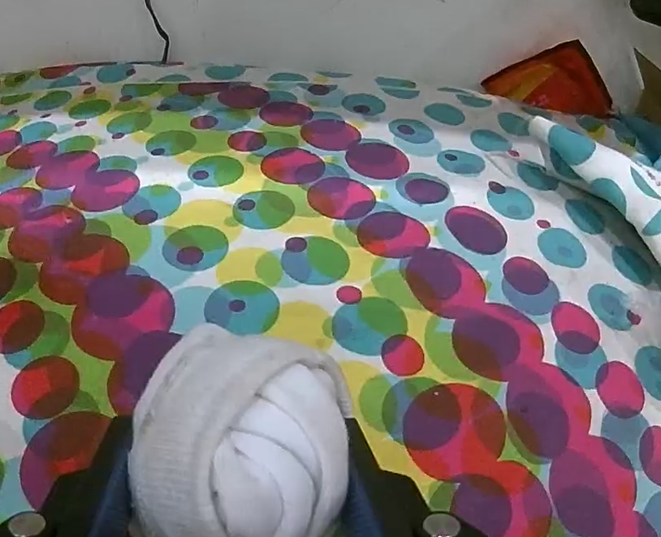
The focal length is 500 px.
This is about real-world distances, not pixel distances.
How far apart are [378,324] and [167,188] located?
10.7 centimetres

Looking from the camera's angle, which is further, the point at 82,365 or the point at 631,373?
the point at 631,373

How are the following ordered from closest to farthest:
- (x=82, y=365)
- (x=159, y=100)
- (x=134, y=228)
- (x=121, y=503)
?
1. (x=121, y=503)
2. (x=82, y=365)
3. (x=134, y=228)
4. (x=159, y=100)

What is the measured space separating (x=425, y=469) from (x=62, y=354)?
11.6cm

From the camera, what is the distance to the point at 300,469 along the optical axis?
0.089 metres

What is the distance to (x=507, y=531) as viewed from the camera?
0.118 metres

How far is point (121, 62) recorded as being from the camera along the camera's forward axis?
290 millimetres

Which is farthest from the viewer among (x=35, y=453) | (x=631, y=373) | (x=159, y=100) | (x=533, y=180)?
(x=159, y=100)

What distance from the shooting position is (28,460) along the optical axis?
0.114 m

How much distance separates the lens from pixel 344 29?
0.281 metres

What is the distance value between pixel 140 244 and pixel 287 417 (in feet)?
0.368

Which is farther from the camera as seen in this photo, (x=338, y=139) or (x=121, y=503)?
(x=338, y=139)

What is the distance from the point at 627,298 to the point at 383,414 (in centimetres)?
12.5

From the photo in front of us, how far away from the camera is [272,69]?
0.293 m

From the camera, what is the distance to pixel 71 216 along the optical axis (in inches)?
7.29

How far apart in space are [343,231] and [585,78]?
0.218m

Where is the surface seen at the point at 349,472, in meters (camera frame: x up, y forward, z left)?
(-0.041, 0.096, -0.005)

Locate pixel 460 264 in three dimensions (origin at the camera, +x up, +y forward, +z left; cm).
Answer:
(0.2, 18.7, -5.0)

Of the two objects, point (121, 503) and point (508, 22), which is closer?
point (121, 503)

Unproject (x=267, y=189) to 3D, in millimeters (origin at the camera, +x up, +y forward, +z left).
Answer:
(33, 207, 26)

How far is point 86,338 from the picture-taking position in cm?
14.6

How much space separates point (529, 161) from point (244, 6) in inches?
7.30

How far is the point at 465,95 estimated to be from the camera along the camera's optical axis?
293 millimetres
